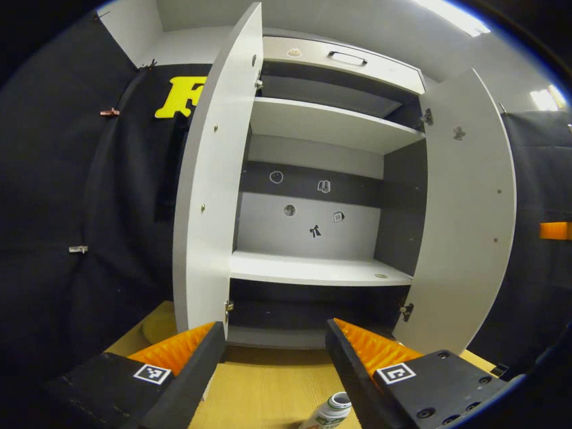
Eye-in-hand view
Q: In this picture, how far from the camera is the surface at (x=153, y=139), in millimeters?
A: 753 millimetres
Q: The surface at (x=273, y=242) from the surface at (x=407, y=154), distance, in millimeters?
A: 561 millimetres
Q: Kindly provide the distance between the surface at (x=192, y=243) and the surface at (x=167, y=357). [millimeters]
A: 140 millimetres
Q: Find the distance between the surface at (x=167, y=357) and the camera. [millimeters]
A: 77 millimetres
Q: Find the distance between the surface at (x=161, y=174) and the camera. [millimeters]
A: 760 millimetres
Q: What is the distance between the camera and the surface at (x=192, y=243), in millimeters?
A: 202 millimetres
Q: The surface at (x=273, y=242) is how far from the camera, in millimeters?
A: 712 millimetres
